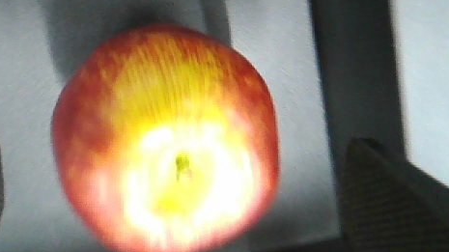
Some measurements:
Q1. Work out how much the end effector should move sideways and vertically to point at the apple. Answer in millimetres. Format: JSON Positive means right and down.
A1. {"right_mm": -3, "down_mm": -4}

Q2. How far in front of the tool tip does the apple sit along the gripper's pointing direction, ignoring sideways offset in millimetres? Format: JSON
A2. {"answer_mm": 20}

